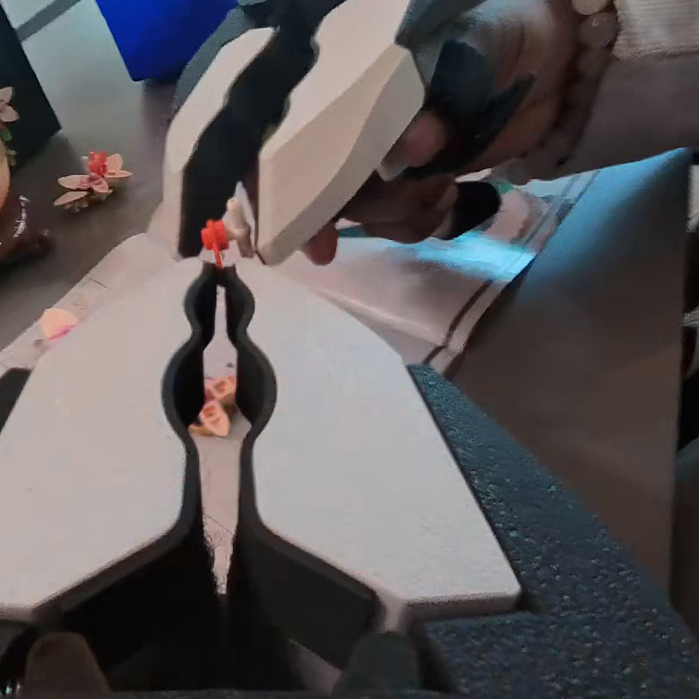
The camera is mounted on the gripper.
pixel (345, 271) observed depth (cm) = 27.6
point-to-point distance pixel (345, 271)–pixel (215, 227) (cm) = 14.2
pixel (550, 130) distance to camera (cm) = 25.2
